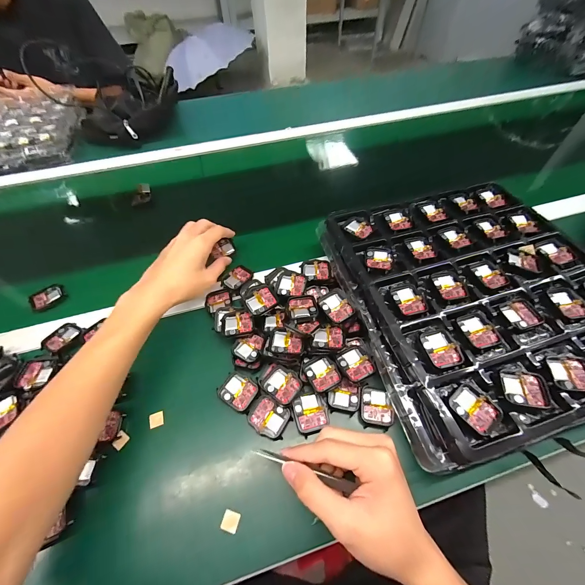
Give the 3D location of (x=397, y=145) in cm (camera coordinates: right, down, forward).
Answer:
(60.3, -84.1, 160.9)

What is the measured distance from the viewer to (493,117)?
111.8 cm

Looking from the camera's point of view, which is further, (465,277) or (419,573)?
(465,277)

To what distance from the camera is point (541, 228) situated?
1.349ft

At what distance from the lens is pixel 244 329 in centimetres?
36.4

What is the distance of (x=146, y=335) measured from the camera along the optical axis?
1.071 feet

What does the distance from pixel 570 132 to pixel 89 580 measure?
1690 mm

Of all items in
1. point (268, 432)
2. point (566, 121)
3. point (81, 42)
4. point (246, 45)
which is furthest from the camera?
point (246, 45)

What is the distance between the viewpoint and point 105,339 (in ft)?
0.963

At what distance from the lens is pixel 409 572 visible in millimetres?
221

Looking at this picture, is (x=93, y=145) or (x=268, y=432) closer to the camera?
(x=268, y=432)

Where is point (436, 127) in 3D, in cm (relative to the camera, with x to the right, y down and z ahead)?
(69.4, -79.4, 135.5)

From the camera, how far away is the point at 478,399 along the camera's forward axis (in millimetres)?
278

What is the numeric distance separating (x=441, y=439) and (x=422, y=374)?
60mm

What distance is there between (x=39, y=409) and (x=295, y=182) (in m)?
0.580

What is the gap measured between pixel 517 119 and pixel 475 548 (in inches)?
53.22

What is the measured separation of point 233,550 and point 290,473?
240mm

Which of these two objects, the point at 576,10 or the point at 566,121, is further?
the point at 566,121

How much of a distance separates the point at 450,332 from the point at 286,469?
22.5 cm

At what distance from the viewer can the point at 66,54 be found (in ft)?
2.792

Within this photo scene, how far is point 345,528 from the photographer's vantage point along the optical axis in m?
0.218

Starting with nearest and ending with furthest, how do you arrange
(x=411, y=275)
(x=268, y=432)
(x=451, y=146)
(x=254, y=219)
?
(x=268, y=432) < (x=411, y=275) < (x=254, y=219) < (x=451, y=146)

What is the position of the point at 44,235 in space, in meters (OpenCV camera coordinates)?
(-0.901, -0.206, 1.021)
